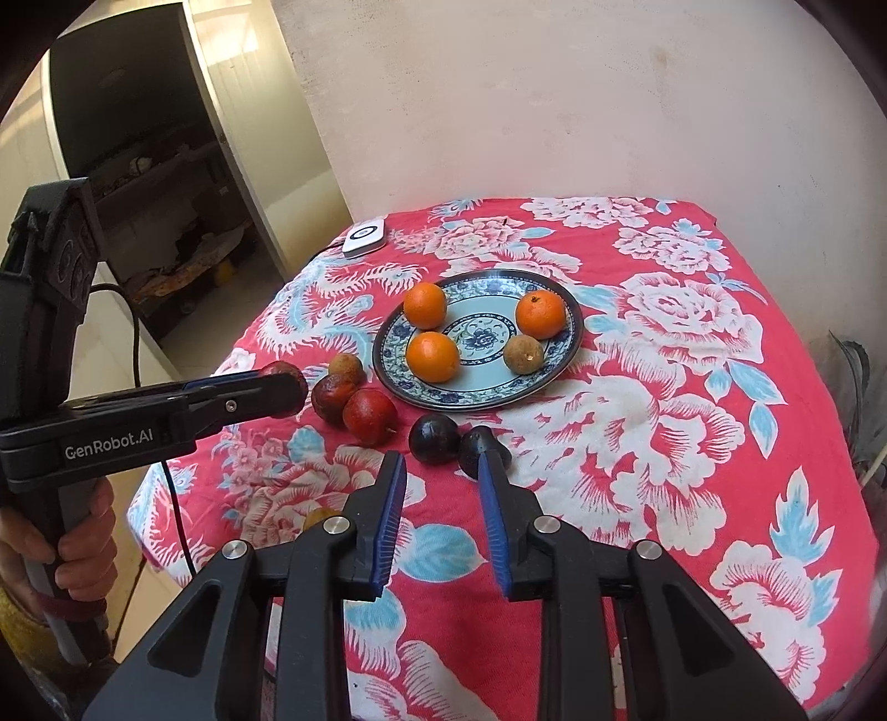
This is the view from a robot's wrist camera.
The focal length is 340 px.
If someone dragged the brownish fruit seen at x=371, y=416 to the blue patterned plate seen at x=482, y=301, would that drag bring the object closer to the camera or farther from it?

farther

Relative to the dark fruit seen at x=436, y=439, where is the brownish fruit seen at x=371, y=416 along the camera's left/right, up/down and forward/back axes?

1.4 in to the left; 0.4 in up; 0.6 in forward

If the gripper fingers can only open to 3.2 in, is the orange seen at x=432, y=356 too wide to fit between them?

no

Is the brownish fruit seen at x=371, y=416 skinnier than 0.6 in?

no

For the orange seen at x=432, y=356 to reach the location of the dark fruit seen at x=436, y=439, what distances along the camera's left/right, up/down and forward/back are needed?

0.1 in to the right; 1.7 in down; 1.4 in back

